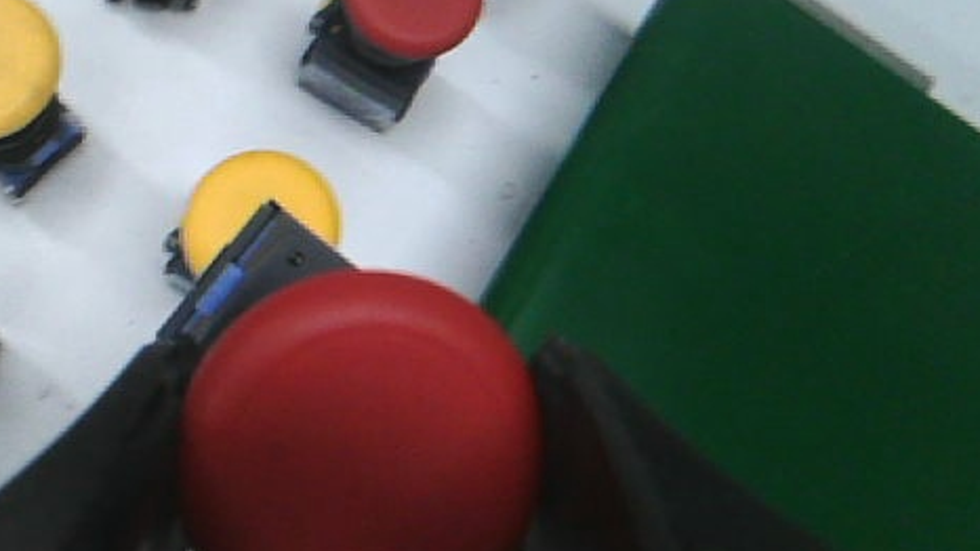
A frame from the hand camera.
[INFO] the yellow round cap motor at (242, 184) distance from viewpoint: 0.251m
